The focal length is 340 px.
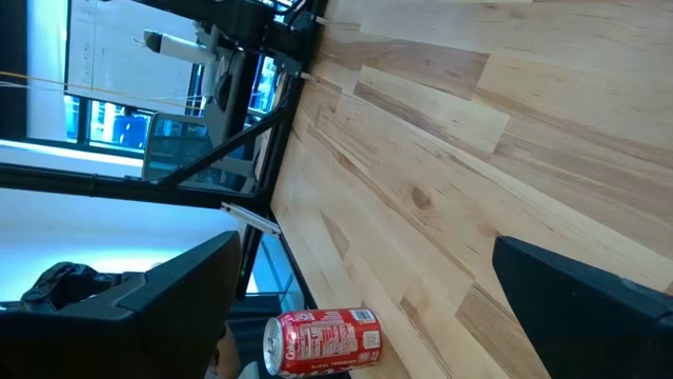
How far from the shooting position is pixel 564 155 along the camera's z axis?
241 millimetres

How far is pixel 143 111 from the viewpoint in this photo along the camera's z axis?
2.808m

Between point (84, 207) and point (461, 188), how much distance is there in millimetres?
3545

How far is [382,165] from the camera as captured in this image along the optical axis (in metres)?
0.435

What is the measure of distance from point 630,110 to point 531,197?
82 mm

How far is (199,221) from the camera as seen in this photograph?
339.7cm

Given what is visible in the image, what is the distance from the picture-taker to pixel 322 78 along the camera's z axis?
0.634 m

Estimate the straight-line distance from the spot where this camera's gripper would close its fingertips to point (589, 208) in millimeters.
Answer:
191

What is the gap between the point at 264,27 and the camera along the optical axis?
2.054 feet

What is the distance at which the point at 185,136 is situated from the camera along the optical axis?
228.7cm

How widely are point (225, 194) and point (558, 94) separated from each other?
69.4cm

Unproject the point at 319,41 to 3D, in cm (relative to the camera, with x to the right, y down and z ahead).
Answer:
(-4.4, -29.4, 67.1)

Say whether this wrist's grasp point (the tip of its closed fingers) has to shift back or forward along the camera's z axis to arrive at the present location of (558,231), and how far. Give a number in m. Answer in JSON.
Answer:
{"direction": "forward", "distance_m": 0.129}

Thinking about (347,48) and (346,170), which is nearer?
(346,170)

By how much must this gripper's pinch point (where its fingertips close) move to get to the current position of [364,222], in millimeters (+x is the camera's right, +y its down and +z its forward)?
(20, 25, 346)

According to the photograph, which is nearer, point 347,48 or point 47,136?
point 347,48

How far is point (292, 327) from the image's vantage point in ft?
1.121

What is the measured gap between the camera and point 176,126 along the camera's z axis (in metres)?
2.252

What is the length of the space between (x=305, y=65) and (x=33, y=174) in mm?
571

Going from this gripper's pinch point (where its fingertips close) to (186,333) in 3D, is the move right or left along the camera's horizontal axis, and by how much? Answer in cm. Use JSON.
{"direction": "left", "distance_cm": 4.5}

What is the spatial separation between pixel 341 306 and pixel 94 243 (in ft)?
10.740

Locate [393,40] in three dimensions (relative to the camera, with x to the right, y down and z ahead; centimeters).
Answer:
(6.8, -19.6, 44.5)

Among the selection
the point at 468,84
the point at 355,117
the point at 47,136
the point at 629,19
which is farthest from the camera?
the point at 47,136

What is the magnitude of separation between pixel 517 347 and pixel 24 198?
3.713 metres

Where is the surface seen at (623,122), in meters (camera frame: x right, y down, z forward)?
(0.178, -0.043, 0.213)

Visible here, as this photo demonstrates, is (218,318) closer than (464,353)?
Yes

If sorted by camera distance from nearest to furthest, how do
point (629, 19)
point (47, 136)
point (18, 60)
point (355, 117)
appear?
point (629, 19)
point (355, 117)
point (18, 60)
point (47, 136)
